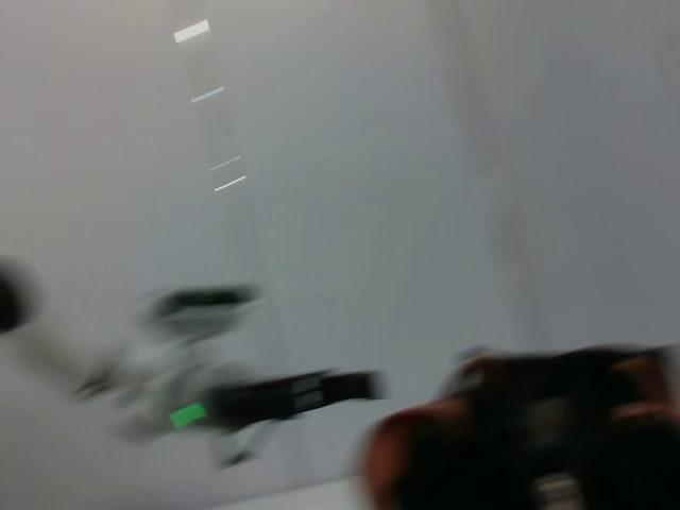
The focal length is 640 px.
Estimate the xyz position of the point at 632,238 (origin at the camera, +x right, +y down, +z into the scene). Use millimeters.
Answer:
(328, -21, 746)

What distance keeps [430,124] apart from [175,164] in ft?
1.041

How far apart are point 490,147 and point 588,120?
0.112 m

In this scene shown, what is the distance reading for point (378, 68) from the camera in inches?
30.60

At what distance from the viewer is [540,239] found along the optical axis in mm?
762

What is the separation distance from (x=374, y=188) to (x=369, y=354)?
203mm

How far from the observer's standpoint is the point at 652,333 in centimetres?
74.9

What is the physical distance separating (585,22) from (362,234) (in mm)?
350

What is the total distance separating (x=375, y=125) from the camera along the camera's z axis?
2.557 ft

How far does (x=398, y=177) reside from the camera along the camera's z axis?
0.778 m

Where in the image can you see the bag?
[531,435]

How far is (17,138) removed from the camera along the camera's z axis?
815mm

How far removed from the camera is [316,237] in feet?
2.589

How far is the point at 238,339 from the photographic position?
0.802m

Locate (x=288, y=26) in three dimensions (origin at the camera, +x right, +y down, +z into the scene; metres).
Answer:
(-0.071, -0.279, 0.782)
